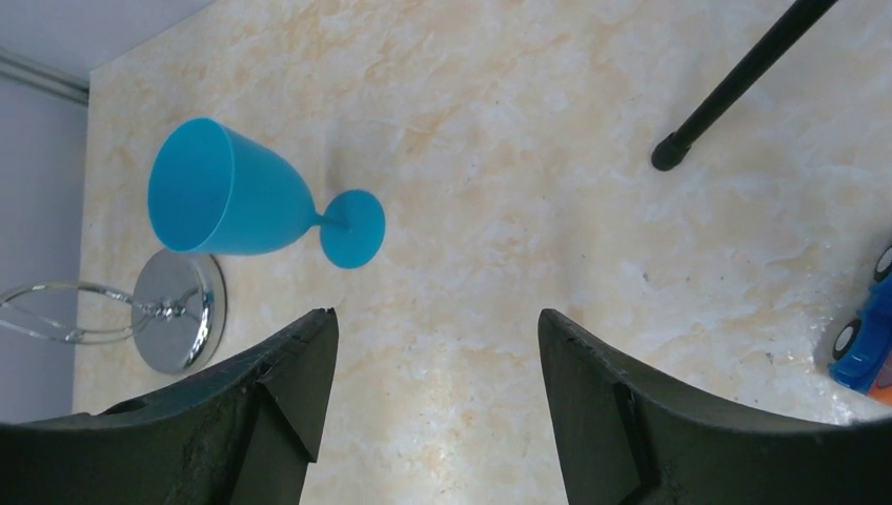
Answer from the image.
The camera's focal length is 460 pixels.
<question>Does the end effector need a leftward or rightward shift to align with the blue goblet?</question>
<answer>The blue goblet? left.</answer>
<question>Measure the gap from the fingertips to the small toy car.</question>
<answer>Looks like 235 mm.</answer>
